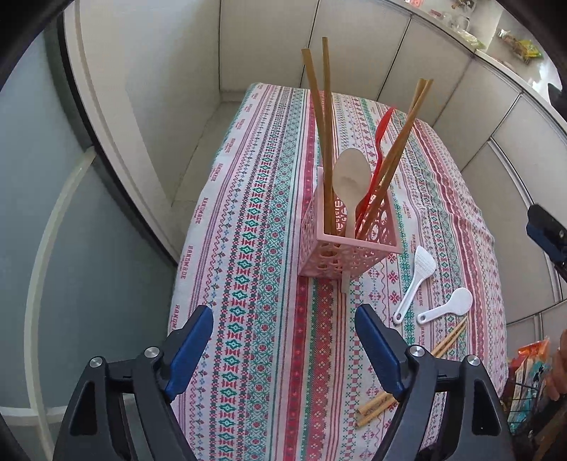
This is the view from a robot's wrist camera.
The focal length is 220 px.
Does the gap between the lens and the red utensil seen at (383, 124) exceed 0.3m?
=> No.
I want to know how far the spot at (197, 381) is from the cream spoon seen at (350, 177).
=> Approx. 0.25m.
is the cream spoon seen at (350, 177) nearer to camera compared to the white rice paddle seen at (418, 279)
=> Yes.
Please tell me whether the counter seen at (269, 248) or the striped patterned cloth seen at (247, 177) is farther from the camera.
=> The striped patterned cloth.
How far does the camera sit from the white scoop seen at (450, 304)?
=> Approx. 0.26m.
Which one is farther, camera-wise: the spot at (130, 167) or the pink lattice holder seen at (349, 248)?
=> The spot at (130, 167).
From this vantage point, how far off is the spot at (192, 85)?
=> Approx. 0.56m.
Which is closer: the spot at (446, 376), the spot at (197, 381)?
=> The spot at (446, 376).
